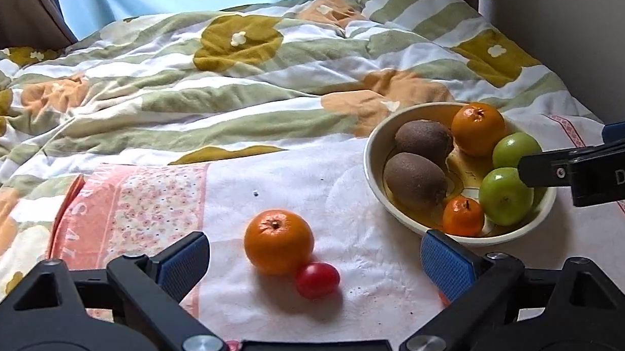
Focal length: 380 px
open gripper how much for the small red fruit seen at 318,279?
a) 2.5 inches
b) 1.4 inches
b
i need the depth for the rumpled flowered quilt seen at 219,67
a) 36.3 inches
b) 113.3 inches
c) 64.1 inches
a
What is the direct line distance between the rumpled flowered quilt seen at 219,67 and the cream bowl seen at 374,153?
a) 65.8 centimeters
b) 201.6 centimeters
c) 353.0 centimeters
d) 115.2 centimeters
a
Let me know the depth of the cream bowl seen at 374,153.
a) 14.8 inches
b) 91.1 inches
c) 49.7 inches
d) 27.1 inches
a
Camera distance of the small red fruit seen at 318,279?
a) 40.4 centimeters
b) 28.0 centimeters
b
